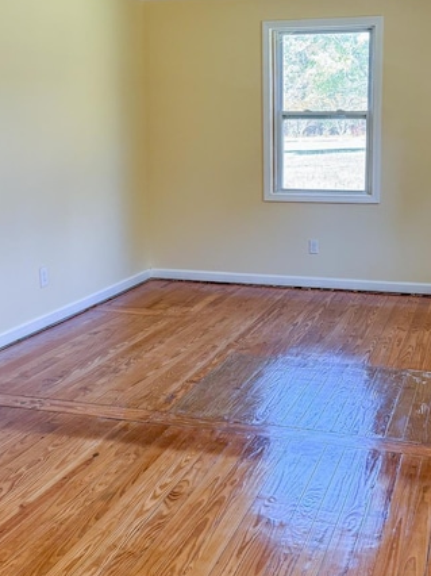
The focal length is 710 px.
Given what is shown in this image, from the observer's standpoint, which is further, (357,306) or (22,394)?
(357,306)

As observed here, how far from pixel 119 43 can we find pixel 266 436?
3.71 meters

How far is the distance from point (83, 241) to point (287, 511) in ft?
10.7

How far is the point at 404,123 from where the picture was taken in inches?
215

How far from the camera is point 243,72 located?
584cm

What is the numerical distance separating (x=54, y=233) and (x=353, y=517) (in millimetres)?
3200

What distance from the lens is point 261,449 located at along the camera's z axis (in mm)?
3154

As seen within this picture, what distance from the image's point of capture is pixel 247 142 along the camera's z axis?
5966 millimetres

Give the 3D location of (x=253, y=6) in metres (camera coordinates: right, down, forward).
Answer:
(0.31, -2.32, 5.69)

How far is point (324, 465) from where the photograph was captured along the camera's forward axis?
2.99 metres

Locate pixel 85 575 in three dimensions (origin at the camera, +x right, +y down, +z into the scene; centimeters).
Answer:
(-41, 91, 235)

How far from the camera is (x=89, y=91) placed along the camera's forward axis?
5.33 meters

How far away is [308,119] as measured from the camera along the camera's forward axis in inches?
228

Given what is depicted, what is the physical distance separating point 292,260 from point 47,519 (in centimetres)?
377

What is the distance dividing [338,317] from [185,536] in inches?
113

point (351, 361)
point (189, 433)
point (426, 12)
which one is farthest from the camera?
point (426, 12)

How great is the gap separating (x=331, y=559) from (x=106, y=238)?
12.6 feet

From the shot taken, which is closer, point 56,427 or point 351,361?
point 56,427

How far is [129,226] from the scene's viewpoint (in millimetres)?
6092

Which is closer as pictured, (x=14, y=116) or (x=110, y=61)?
(x=14, y=116)

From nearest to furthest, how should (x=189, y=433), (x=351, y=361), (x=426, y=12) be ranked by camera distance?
1. (x=189, y=433)
2. (x=351, y=361)
3. (x=426, y=12)

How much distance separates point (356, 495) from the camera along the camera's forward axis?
275 centimetres

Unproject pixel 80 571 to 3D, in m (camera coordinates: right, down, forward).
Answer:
(-0.43, 0.90, 2.37)
